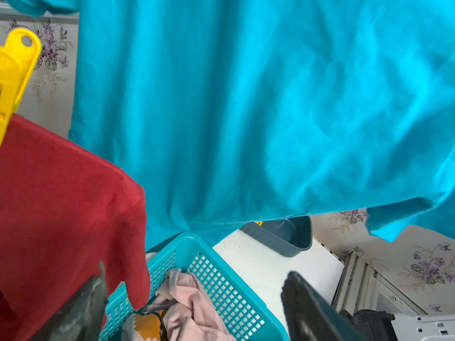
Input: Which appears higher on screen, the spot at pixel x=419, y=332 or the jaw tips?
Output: The jaw tips are higher in the photo.
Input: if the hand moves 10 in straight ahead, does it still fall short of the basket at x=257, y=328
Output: no
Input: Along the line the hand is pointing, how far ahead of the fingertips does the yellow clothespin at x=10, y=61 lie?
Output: The yellow clothespin at x=10, y=61 is 1.6 in ahead.
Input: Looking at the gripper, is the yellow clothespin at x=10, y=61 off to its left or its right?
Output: Left, judging by the image.
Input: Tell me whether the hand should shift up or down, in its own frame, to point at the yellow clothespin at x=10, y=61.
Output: It's up in the gripper's frame.
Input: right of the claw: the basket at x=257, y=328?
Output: yes
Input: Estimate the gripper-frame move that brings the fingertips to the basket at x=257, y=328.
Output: The gripper should go 4.5 in to the right, 14.6 in down and 7.1 in forward.
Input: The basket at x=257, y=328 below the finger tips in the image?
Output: Yes.
